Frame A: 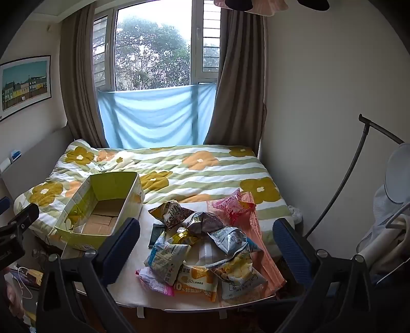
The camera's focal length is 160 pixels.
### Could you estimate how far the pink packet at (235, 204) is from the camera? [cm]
Roughly 48.7 centimetres.

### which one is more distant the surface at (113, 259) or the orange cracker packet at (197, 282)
I'd go with the orange cracker packet at (197, 282).

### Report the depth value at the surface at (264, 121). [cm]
Depth: 142.9 centimetres.

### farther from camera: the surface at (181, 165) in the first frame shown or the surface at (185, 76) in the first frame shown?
The surface at (185, 76) in the first frame shown lies farther out.

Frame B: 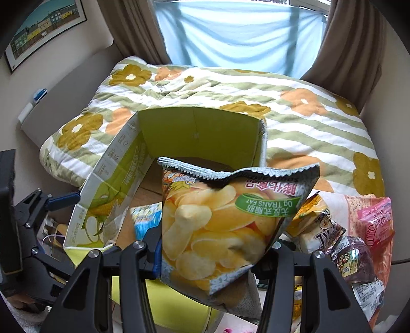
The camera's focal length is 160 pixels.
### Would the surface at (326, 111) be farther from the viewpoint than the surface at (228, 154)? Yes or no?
Yes

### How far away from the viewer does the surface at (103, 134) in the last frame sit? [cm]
It's 61.4 centimetres away.

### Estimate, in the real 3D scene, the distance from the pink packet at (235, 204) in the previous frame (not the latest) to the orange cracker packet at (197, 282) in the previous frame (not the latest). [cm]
~26.9 centimetres

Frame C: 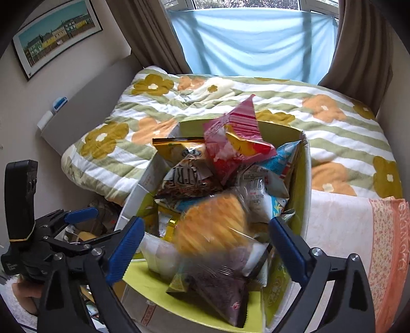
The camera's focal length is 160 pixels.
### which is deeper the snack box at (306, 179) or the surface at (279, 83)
My answer is the surface at (279, 83).

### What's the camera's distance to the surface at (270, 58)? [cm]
87.3 centimetres.

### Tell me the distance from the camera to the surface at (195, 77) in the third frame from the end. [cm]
Roughly 144.6 centimetres from the viewpoint.

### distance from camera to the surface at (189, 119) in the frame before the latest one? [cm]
25.7 centimetres.

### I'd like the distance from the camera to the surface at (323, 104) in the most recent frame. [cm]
61.2 centimetres.

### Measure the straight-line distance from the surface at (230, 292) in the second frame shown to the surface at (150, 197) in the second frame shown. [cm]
I'd say 26.8 centimetres.

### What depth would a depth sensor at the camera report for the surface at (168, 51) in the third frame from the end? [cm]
Close to 130.1 centimetres.

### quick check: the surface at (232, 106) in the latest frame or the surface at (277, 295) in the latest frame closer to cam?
That's the surface at (277, 295) in the latest frame.

